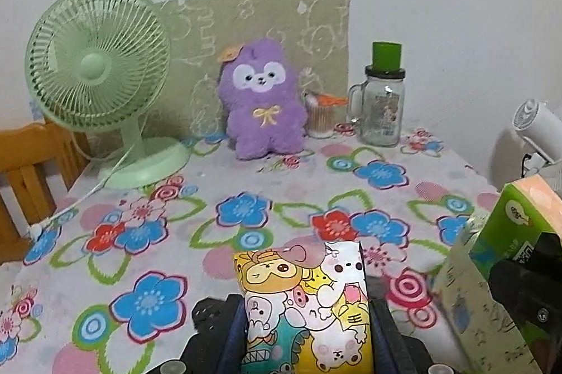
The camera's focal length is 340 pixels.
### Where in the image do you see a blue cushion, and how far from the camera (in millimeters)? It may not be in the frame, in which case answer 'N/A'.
N/A

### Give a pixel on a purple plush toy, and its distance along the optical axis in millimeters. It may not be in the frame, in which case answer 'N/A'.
x=263, y=101, 536 millimetres

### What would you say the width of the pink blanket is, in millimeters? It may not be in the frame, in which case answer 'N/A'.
N/A

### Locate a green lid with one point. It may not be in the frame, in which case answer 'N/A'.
x=387, y=57

